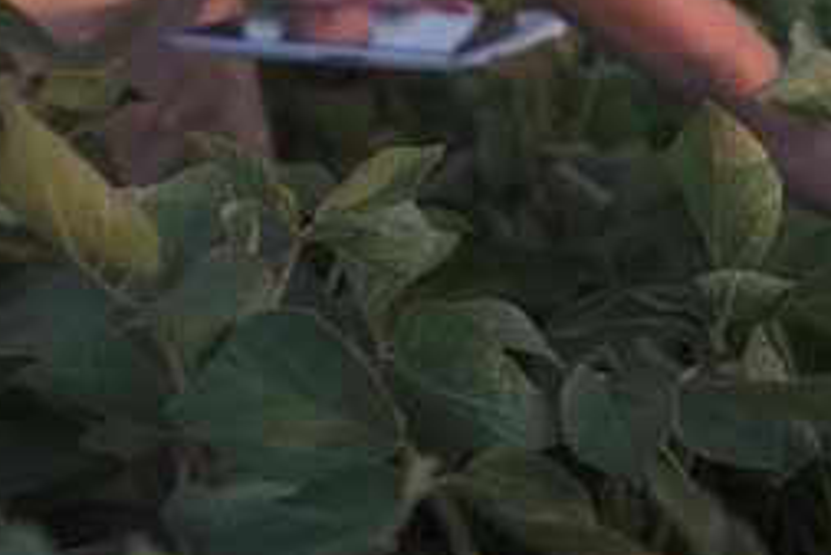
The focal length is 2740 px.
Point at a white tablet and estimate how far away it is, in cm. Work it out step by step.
Position in the image: (389, 41)
Opposite edges: (172, 41), (566, 31)
Apparent size = sqrt((566 - 172)^2 + (41 - 31)^2) = 394 px
True size ≈ 25.8 cm
Depth = focal length * true size / apparent size = 2740 * 25.8 / 394 = 179.4 cm
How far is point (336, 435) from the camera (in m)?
1.029
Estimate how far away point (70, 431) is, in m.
1.150
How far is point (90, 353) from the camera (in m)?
1.086
